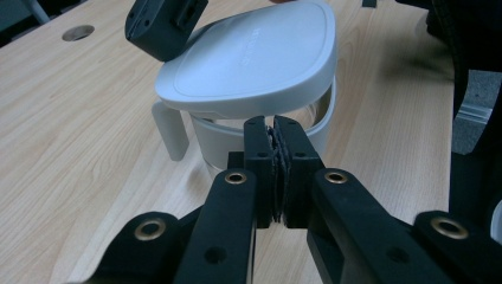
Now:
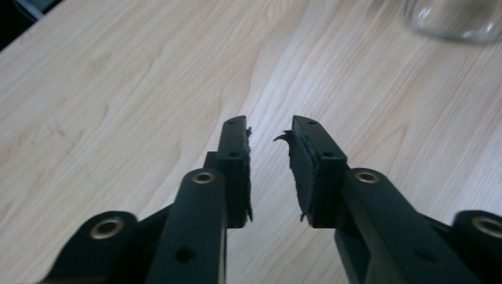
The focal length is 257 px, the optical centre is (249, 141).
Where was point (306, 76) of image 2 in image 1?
hidden
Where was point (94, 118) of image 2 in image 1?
out of view
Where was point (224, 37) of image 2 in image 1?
[39, 202]
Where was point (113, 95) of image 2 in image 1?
out of view
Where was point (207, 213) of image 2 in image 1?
on the gripper
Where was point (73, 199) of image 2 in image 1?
out of view
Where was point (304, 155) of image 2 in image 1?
on the gripper
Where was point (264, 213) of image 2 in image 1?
out of view
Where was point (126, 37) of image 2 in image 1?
out of view
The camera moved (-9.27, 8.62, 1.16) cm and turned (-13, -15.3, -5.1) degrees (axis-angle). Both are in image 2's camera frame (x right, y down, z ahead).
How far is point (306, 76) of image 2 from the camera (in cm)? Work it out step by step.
Same point in image 1: hidden, so can't triangulate
Depth by eye ~ 20.5 cm
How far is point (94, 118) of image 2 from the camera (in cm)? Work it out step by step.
Same point in image 1: out of view, so can't triangulate
Depth by eye ~ 24.4 cm
